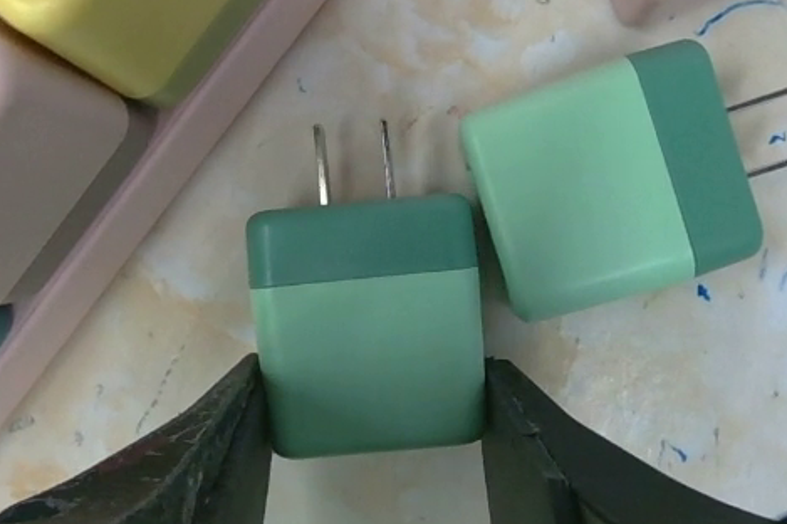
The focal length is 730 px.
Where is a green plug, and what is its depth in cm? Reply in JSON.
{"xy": [366, 308], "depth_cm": 12.9}
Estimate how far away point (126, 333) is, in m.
0.156
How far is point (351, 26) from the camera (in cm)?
15.3
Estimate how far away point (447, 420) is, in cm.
13.1
